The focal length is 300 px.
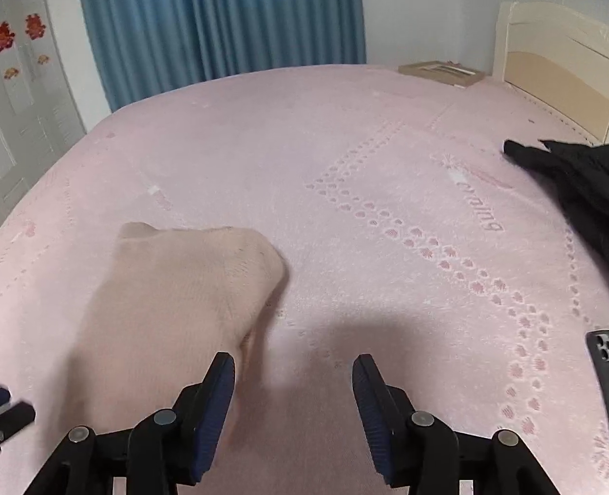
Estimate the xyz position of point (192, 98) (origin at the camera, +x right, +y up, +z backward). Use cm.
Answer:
(-44.2, 61.7, -105.7)

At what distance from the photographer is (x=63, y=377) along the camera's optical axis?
23.8 cm

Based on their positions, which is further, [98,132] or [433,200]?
[98,132]

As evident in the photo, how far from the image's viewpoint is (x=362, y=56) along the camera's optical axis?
1.749m

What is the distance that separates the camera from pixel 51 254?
426 mm

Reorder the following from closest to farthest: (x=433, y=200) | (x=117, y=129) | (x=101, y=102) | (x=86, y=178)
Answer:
(x=433, y=200) → (x=86, y=178) → (x=117, y=129) → (x=101, y=102)

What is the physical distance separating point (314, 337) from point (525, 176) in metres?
0.549

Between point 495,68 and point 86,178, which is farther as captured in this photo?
point 495,68

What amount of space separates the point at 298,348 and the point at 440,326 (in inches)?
5.59

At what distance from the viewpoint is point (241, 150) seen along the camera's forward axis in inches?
23.08

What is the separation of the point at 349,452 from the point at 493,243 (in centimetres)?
32.1

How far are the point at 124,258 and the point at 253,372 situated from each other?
0.788ft

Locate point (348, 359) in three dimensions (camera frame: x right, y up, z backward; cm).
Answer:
(4.0, -9.8, -25.4)

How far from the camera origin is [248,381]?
0.789ft

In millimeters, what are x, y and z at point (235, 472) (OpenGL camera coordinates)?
(-53, -171, -181)

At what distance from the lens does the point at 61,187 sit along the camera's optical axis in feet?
2.171

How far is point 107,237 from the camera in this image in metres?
0.428

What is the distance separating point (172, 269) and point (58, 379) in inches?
7.90

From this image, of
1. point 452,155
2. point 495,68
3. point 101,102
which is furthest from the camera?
point 101,102

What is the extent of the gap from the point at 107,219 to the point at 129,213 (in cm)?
5.1

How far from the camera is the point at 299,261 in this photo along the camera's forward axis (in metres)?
0.345

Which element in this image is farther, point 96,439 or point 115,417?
point 115,417

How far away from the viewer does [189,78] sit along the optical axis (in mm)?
1780
